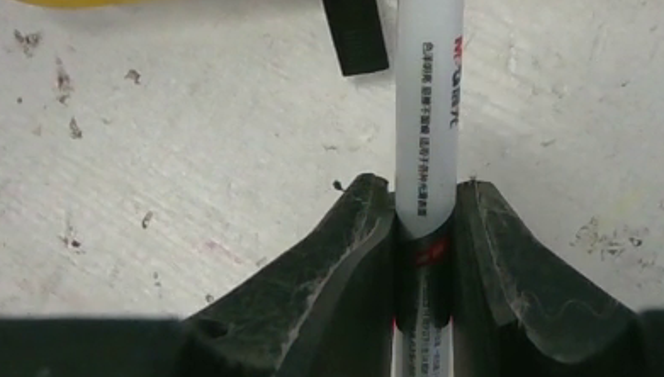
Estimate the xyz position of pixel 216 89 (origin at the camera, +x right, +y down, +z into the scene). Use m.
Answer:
(-0.032, -0.029, 0.216)

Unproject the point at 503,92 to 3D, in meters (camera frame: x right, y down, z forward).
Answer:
(0.049, -0.027, 0.203)

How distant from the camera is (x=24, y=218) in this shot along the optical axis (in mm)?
227

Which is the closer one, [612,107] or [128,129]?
[612,107]

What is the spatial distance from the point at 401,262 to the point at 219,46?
0.374 feet

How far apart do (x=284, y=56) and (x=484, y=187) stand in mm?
99

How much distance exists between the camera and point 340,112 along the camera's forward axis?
0.692 feet

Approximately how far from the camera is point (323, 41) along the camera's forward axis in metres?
0.210

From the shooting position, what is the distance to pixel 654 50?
19.6 centimetres

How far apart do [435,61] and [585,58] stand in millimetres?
107

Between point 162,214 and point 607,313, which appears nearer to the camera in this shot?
point 607,313

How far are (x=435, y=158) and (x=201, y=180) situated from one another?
0.114 metres

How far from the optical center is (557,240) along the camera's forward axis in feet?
0.667

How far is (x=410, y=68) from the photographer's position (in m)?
0.111

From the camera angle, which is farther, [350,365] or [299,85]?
[299,85]

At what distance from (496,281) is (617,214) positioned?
0.127m

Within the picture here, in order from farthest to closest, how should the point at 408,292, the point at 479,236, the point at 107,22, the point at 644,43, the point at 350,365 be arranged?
the point at 107,22 > the point at 644,43 > the point at 408,292 > the point at 479,236 > the point at 350,365

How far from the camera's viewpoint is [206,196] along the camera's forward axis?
0.218m

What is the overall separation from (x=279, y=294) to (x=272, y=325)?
0.40 inches

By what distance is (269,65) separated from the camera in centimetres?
21.3

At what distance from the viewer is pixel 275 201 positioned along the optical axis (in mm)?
215

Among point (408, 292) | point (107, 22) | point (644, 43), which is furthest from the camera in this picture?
point (107, 22)

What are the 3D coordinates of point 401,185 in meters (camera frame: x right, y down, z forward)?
(0.012, -0.001, 0.121)
